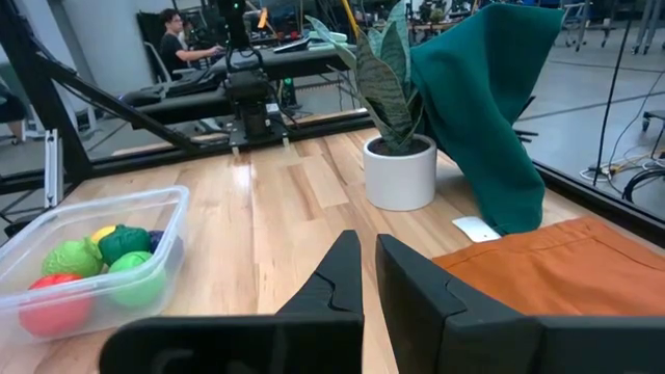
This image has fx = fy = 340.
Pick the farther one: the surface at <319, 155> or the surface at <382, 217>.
surface at <319, 155>

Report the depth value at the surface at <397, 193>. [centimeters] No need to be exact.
43

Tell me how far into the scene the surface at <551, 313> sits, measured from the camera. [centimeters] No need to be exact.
27

